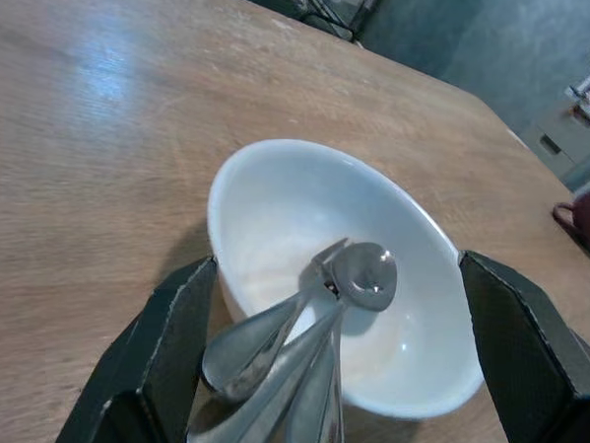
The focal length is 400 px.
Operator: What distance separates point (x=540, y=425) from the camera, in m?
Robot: 0.069 m.
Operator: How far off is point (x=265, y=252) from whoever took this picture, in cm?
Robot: 21.1 cm.
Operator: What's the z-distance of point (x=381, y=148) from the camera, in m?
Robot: 0.401 m.
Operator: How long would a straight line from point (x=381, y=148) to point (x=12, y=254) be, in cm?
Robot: 32.5 cm.
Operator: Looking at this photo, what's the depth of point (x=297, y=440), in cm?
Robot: 9.0 cm.
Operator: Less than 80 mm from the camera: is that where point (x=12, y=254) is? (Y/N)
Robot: N.
